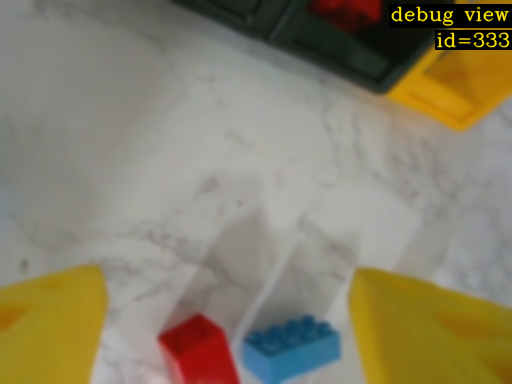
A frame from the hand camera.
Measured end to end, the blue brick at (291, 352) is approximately 7.1 centimeters.
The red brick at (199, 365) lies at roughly 19.3 centimeters from the camera.
